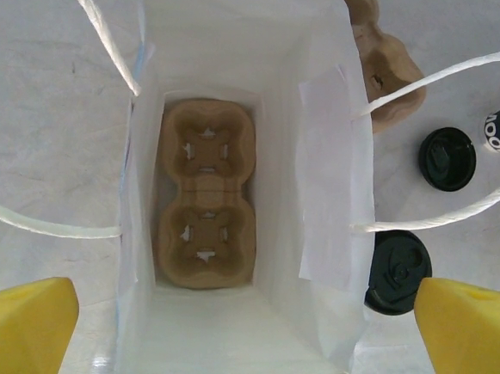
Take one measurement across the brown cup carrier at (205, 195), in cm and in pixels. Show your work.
True size ≈ 21.4 cm
Edge pixels: (205, 100), (205, 288)
Size in the image = 288 - 100 = 188 px
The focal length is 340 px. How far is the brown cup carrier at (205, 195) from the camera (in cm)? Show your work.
Depth = focal length × true size / size in the image = 340 × 21.4 / 188 = 38.7 cm
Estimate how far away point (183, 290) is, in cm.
37.0
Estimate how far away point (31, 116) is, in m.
0.401
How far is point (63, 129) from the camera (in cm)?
40.6
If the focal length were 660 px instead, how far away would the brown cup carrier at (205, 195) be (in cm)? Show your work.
Depth = focal length × true size / size in the image = 660 × 21.4 / 188 = 75.1 cm
